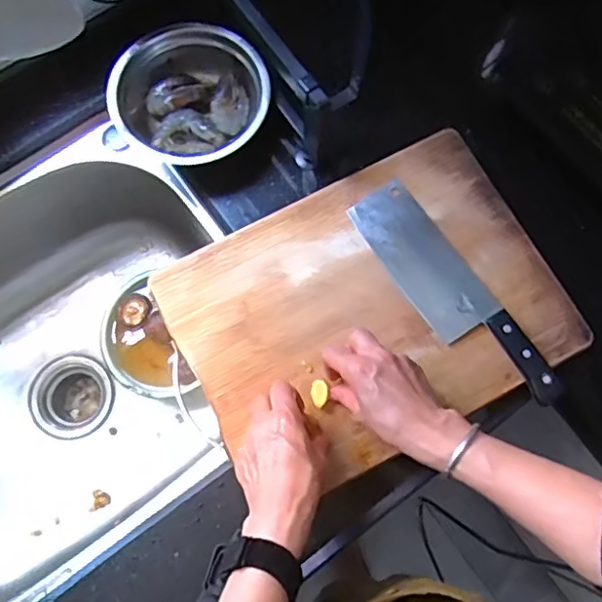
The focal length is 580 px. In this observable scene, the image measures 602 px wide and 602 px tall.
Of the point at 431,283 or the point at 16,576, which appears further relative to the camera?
the point at 16,576

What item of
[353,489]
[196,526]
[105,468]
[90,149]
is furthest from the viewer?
[353,489]

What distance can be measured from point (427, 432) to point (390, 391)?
0.150 feet

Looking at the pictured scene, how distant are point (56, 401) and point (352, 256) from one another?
0.504 metres

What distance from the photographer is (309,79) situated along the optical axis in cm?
52.6

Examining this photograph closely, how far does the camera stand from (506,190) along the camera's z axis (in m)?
0.697

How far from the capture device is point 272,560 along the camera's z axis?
0.382m

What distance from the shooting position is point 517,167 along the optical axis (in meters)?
0.658

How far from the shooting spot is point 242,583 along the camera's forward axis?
14.85 inches

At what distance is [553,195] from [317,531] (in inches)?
29.94

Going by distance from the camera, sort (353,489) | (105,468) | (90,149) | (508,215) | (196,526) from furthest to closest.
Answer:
1. (353,489)
2. (105,468)
3. (90,149)
4. (508,215)
5. (196,526)

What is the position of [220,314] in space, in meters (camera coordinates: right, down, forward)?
(-0.081, 0.013, 0.579)

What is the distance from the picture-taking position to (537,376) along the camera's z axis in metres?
0.549

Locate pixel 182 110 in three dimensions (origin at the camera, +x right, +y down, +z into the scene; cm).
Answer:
(-13.2, -21.2, 64.0)

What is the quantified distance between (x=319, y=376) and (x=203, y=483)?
0.153 m

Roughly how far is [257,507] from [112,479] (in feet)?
1.302

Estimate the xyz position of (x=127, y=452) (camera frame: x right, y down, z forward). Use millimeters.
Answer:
(-231, 201, 766)

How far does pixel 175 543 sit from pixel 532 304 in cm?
41.6

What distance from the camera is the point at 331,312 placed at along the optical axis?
58.2 cm

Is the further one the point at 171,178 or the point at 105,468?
the point at 105,468

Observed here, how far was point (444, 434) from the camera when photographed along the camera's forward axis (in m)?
0.452

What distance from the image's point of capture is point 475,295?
57.9 cm

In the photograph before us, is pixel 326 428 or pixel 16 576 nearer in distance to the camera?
pixel 326 428
